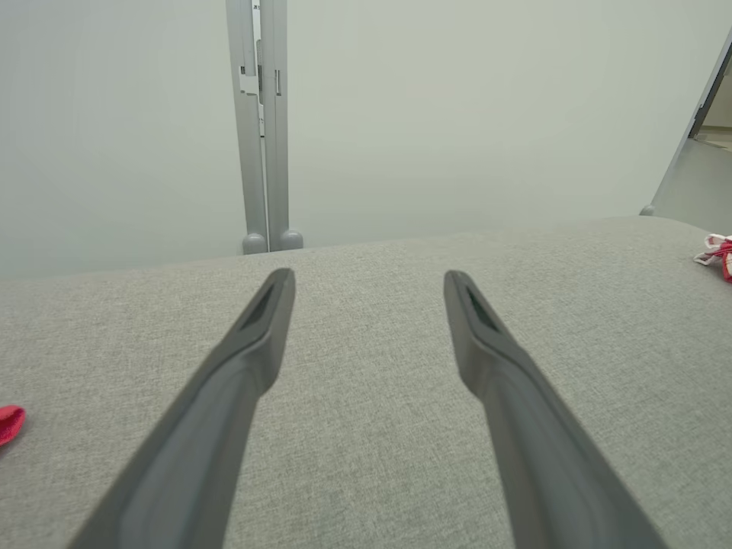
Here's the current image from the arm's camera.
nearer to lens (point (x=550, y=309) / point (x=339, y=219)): Point (x=550, y=309)
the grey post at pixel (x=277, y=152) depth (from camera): 59.2 centimeters
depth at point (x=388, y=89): 59.6 centimeters
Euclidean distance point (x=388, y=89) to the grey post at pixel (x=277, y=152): 20.8 centimeters
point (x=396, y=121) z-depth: 62.9 centimeters
